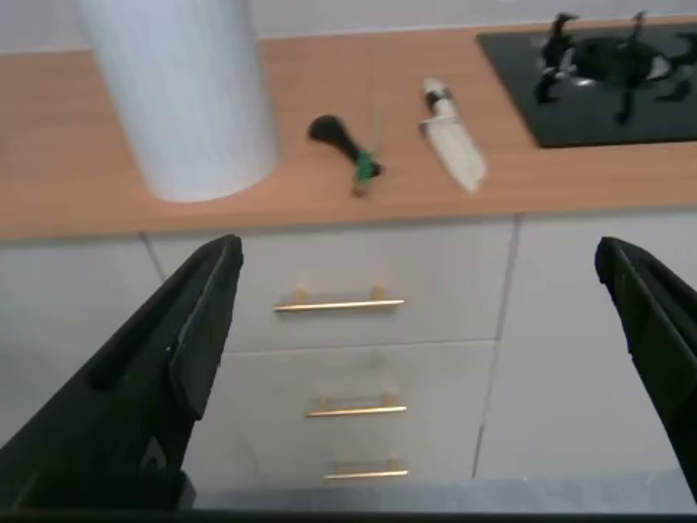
Ranking the drawers at (343,356) and the surface at (434,269) by distance from the camera, which comes out farther? Tell me briefly. Answer: Probably the drawers at (343,356).
Ranking the surface at (434,414) and the surface at (151,146) by distance from the camera, which comes out farther? Tell me briefly. Answer: Probably the surface at (434,414).
Ranking the surface at (507,77) and the surface at (436,159) by distance from the camera, which comes out farther? Tell me briefly. Answer: Probably the surface at (507,77).
